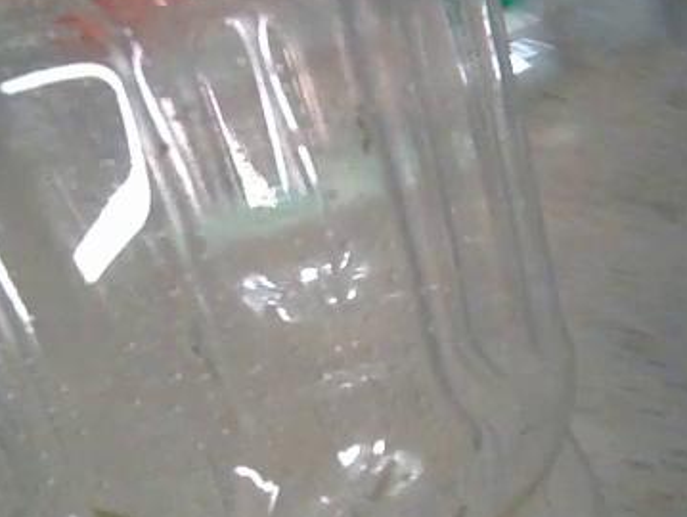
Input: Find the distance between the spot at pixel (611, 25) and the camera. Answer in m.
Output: It's about 0.185 m away.
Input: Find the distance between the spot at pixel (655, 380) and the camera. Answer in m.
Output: It's about 0.192 m away.
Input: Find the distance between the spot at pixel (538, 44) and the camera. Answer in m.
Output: It's about 0.195 m away.
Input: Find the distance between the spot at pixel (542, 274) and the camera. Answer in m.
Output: It's about 0.215 m away.
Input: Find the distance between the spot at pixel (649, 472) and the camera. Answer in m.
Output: It's about 0.188 m away.
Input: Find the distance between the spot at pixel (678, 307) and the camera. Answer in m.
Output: It's about 0.194 m away.
